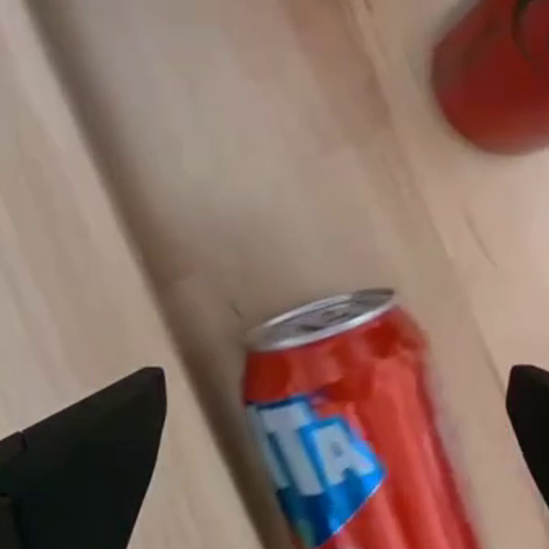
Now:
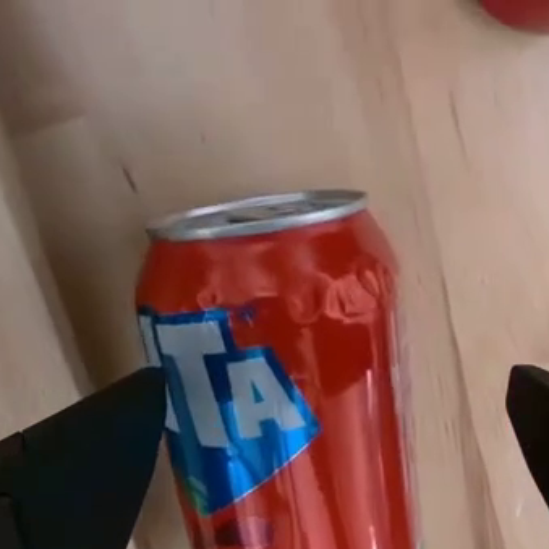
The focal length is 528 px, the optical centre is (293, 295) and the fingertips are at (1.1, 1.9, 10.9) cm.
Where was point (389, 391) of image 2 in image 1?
[436, 436]
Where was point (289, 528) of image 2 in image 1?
out of view
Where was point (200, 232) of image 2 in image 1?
[282, 343]
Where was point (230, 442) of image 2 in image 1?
[323, 490]
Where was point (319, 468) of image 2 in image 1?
[392, 499]
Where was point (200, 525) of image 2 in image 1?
out of view
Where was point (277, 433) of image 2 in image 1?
[355, 477]
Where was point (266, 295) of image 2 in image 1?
[334, 380]
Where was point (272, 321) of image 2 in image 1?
[341, 397]
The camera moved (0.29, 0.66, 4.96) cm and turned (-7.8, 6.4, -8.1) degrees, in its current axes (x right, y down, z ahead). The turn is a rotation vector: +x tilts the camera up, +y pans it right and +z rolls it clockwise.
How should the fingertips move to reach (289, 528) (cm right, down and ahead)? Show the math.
Same point in image 1: out of view, so can't triangulate
Depth by eye ≈ 10.9 cm
Right of the camera = (x - centre x) * depth / focal length = (289 - 293) * 10.9 / 528 = -0.1 cm
Down from the camera = (y - centre y) * depth / focal length = (528 - 295) * 10.9 / 528 = 4.8 cm
From the fingertips = (right, down, depth) - fingertips = (-0.1, 4.8, 10.9) - (1.1, 1.9, 10.9) = (-1.2, 2.9, 0.0) cm
Would the fingertips close on that exact spot? no
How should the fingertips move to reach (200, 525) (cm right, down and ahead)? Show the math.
Same point in image 1: out of view, so can't triangulate
Depth by eye ≈ 11.2 cm
Right of the camera = (x - centre x) * depth / focal length = (200 - 293) * 11.2 / 528 = -2.0 cm
Down from the camera = (y - centre y) * depth / focal length = (525 - 295) * 11.2 / 528 = 4.9 cm
From the fingertips = (right, down, depth) - fingertips = (-2.0, 4.9, 11.2) - (1.1, 1.9, 10.9) = (-3.1, 3.0, 0.3) cm
Would the fingertips close on that exact spot? no
